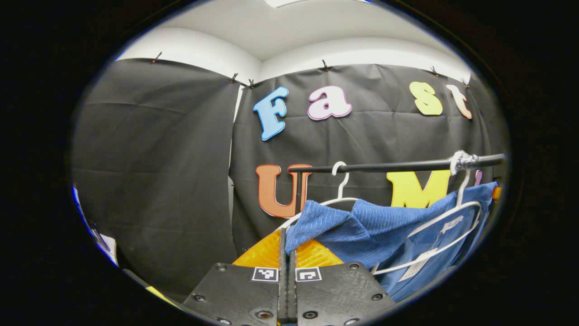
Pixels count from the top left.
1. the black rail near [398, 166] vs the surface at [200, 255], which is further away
The more distant is the surface at [200, 255].
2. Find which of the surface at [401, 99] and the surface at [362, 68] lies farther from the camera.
The more distant is the surface at [362, 68].
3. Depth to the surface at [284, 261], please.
The surface at [284, 261] sits about 0.078 m away.
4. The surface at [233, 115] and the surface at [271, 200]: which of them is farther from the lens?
The surface at [233, 115] is the more distant one.
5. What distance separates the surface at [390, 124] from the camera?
Roughly 0.495 m from the viewpoint.
